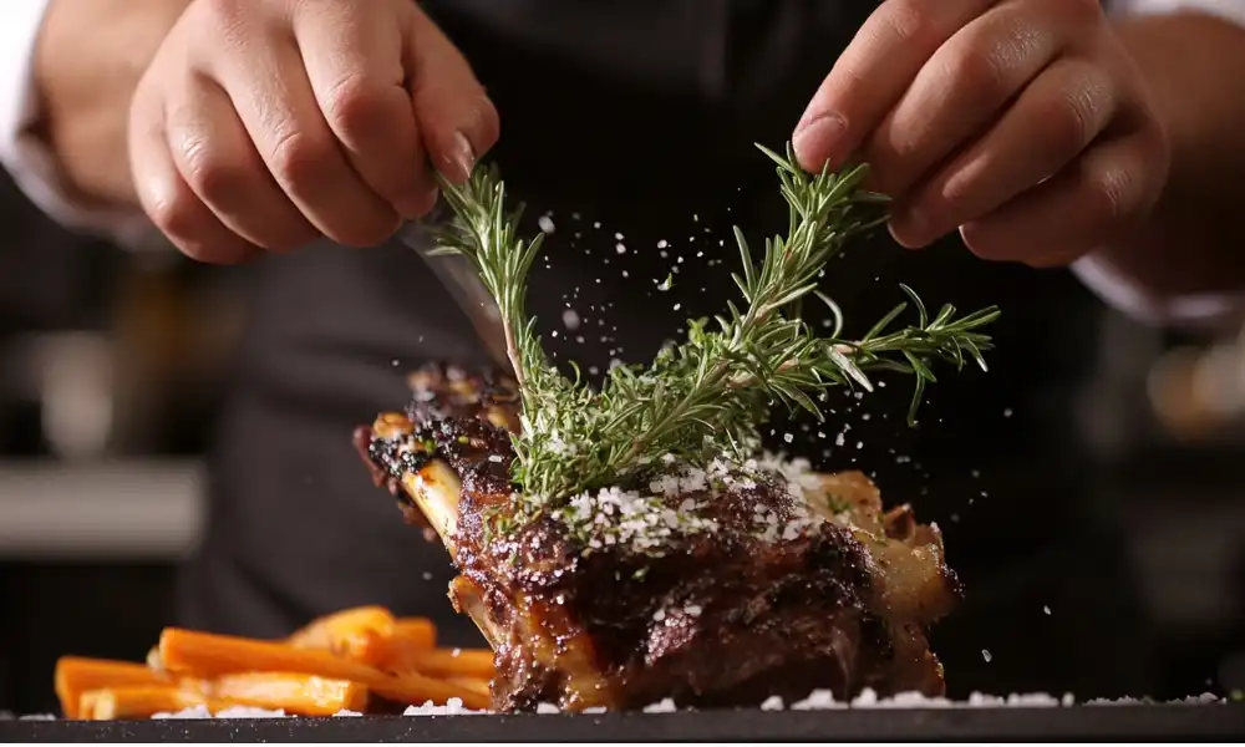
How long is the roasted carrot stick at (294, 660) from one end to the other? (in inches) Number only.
3.4
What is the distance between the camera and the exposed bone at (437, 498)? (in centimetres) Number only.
49.3
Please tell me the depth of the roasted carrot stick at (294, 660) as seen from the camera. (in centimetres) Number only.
51.5
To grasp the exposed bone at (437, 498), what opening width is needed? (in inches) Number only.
0.5
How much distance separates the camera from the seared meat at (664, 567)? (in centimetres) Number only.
45.9
